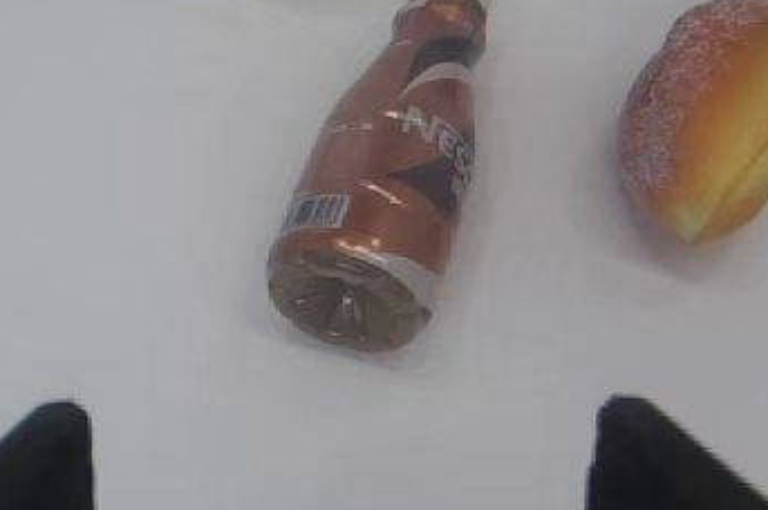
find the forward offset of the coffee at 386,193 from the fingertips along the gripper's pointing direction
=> Around 22.7 centimeters to go.
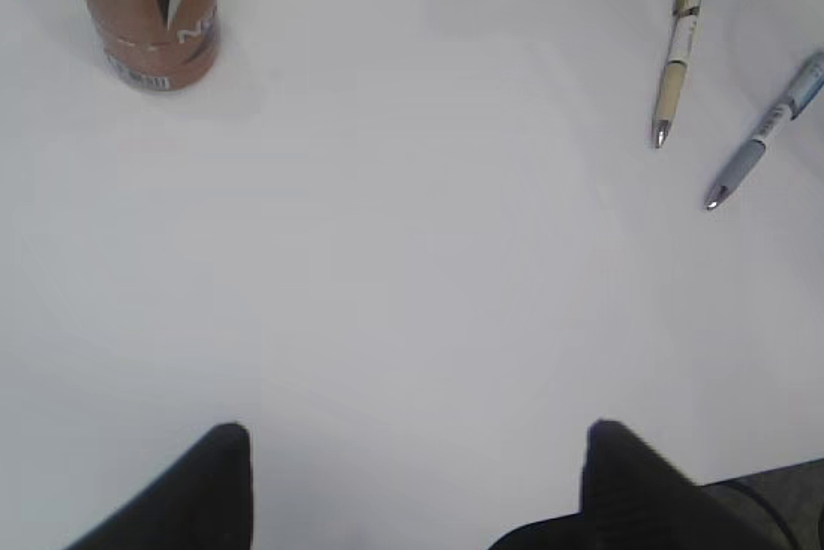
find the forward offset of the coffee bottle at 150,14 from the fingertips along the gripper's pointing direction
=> Around 22.2 centimeters to go.
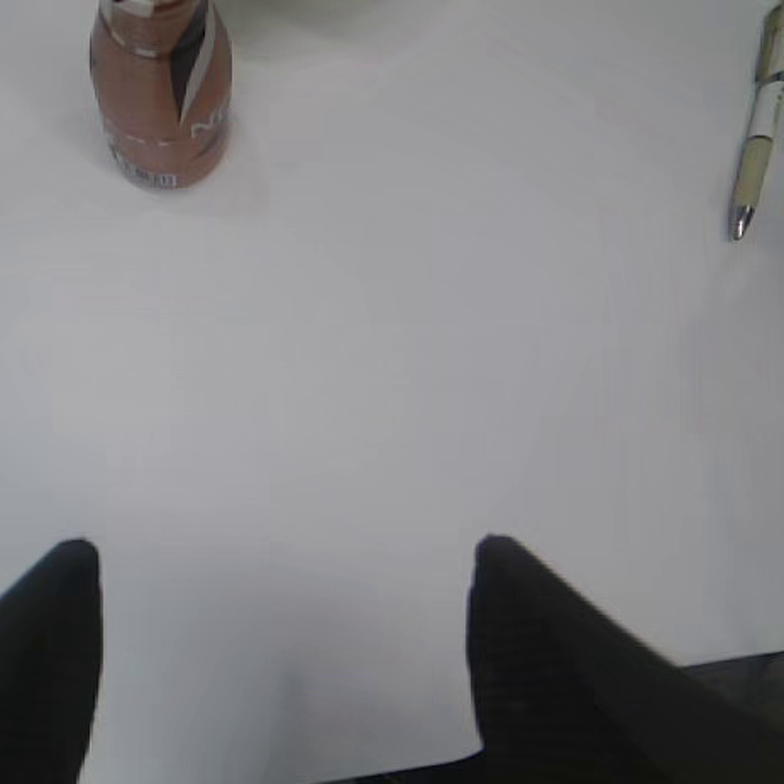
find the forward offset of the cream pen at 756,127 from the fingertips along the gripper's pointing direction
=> Around 34.8 centimeters to go.
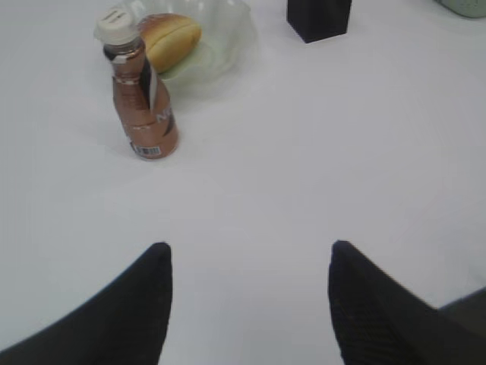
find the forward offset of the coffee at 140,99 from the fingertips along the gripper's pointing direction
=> Around 26.1 centimeters to go.
